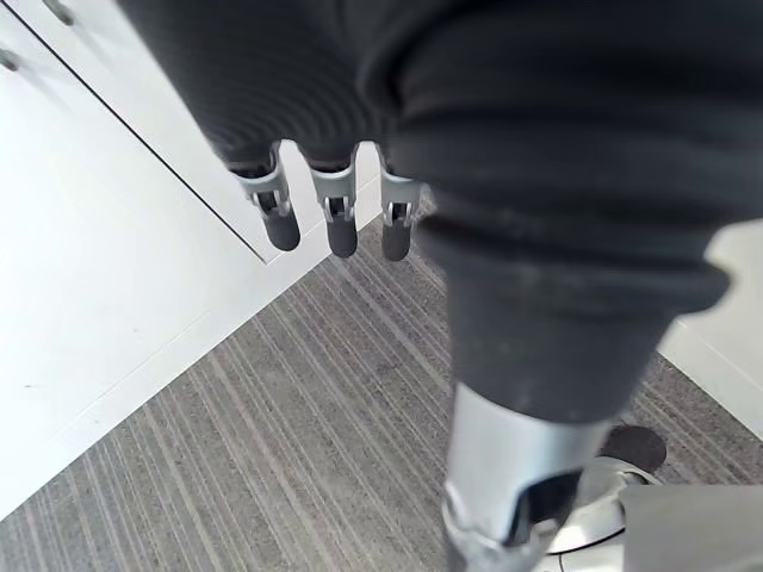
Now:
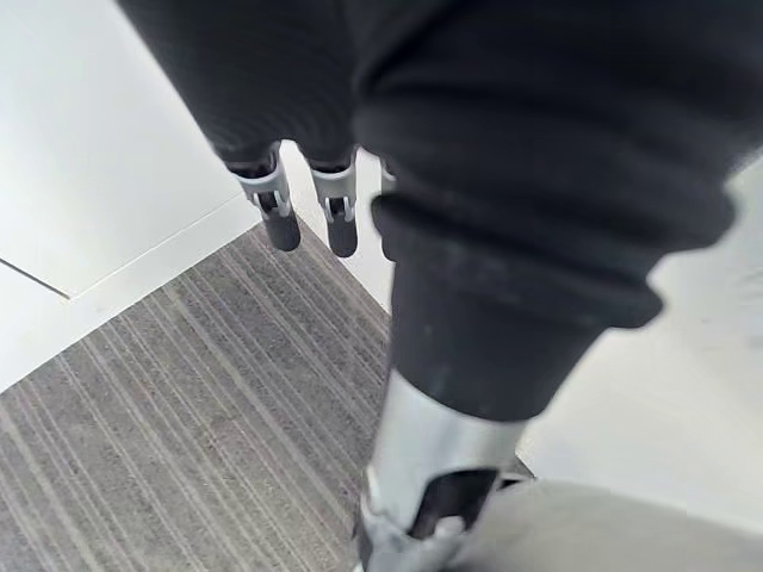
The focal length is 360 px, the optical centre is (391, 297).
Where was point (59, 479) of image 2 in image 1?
[258, 415]
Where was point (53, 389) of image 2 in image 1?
[250, 343]
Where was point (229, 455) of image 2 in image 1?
[394, 400]
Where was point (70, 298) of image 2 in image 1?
[264, 264]
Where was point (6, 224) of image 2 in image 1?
[229, 193]
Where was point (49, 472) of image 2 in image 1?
[251, 410]
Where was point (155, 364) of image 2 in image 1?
[326, 321]
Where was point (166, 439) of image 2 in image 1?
[340, 384]
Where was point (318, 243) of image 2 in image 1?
hidden
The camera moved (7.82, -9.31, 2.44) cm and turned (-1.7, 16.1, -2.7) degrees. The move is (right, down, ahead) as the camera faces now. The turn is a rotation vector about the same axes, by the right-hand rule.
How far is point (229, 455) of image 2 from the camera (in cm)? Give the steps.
In image 1: (394, 400)
Lens distortion: small
With the camera's turn undone = (394, 400) rotated by (1.7, -16.1, 2.7) degrees = (286, 390)
Parallax in y = 390 − 455 = -65 px
Pixels from centre = 390 − 297 = 93 px
Depth = (focal length × move down − pixels from centre × move ahead) ÷ parallax = (360 × (-9.31) − 93 × 2.44) ÷ (-65) = (-3351.6 − 226.92) ÷ (-65) = -3578.52 ÷ (-65) = 55.1 cm
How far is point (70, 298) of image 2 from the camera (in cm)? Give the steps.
In image 1: (264, 264)
Lens distortion: small
With the camera's turn undone = (264, 264) rotated by (1.7, -16.1, 2.7) degrees = (136, 237)
Parallax in x = 136 − 70 = 66 px
Pixels from centre = 136 − 391 = -255 px
Depth = (focal length × move right − pixels from centre × move ahead) ÷ parallax = (360 × 7.82 − (-255) × 2.44) ÷ 66 = (2815.2 − (-622.2)) ÷ 66 = 3437.4 ÷ 66 = 52.1 cm
